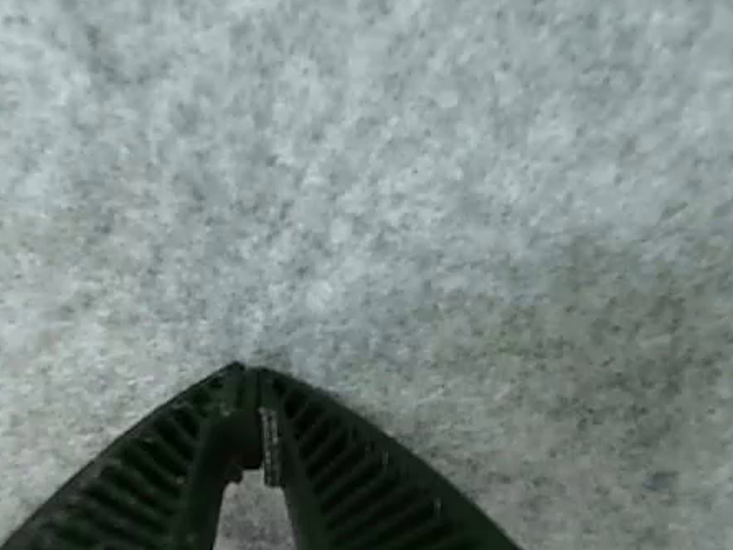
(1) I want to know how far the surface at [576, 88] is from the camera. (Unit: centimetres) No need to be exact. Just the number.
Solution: 11
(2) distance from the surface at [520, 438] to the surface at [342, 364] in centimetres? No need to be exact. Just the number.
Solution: 3
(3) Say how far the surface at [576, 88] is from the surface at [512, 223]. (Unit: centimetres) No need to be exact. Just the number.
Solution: 2
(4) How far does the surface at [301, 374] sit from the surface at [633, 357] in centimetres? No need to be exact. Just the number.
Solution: 5
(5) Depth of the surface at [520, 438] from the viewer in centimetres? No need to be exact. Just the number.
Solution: 13
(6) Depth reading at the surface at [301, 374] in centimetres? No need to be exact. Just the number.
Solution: 12
